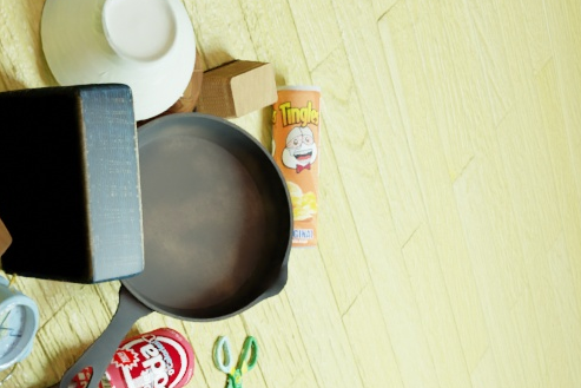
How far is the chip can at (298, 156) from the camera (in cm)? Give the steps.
Edge pixels: (295, 85), (295, 246)
Real size across the line of sight ~ 21.3 cm
Size in the image = 246 - 85 = 161 px
Focal length ~ 1080 px
Depth = focal length * real size / size in the image = 1080 * 21.3 / 161 = 142.9 cm
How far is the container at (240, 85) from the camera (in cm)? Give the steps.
Edge pixels: (199, 89), (277, 89)
Real size across the line of sight ~ 9.5 cm
Size in the image = 277 - 199 = 78 px
Depth = focal length * real size / size in the image = 1080 * 9.5 / 78 = 131.5 cm
